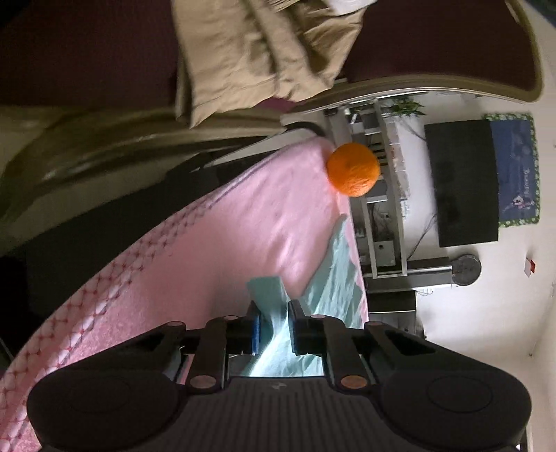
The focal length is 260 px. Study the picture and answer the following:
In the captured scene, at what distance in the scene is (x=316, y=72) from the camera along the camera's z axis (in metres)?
0.201

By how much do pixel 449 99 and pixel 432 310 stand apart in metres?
2.190

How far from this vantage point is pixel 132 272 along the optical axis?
0.108 metres

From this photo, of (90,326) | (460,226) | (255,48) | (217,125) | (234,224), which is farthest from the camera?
(460,226)

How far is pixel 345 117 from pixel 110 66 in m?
2.239

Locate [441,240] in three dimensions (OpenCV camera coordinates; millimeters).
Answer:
(1567, -47, 2168)

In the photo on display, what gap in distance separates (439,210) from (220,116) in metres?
2.468

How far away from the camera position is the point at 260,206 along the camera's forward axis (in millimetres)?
223

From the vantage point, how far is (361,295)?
1.792ft

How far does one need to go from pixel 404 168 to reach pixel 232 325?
2.381 metres

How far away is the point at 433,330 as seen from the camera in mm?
2559

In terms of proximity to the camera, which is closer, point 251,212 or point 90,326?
point 90,326

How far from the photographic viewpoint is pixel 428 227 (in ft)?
7.239

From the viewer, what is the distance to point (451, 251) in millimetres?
2178

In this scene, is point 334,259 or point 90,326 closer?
point 90,326

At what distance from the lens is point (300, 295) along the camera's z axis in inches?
11.03

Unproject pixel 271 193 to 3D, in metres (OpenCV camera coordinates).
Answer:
(-0.009, -0.049, 0.243)

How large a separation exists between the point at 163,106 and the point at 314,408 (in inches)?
5.06

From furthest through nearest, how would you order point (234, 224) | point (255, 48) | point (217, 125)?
1. point (234, 224)
2. point (217, 125)
3. point (255, 48)

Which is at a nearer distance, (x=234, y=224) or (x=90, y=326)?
(x=90, y=326)

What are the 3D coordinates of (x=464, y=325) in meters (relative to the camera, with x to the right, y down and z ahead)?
(2.158, 0.945, 2.368)

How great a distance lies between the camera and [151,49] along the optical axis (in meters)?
0.068

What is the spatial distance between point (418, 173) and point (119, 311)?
96.82 inches
